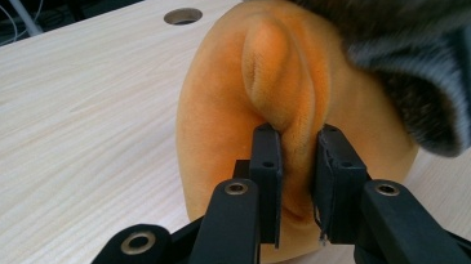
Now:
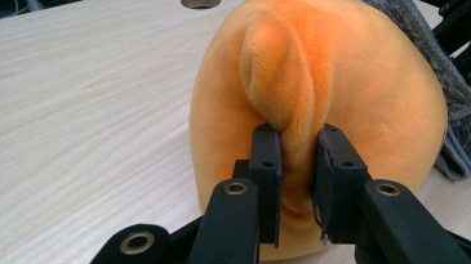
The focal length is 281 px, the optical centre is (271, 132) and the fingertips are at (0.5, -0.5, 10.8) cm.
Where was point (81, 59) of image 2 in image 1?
[69, 83]
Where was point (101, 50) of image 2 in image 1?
[87, 73]
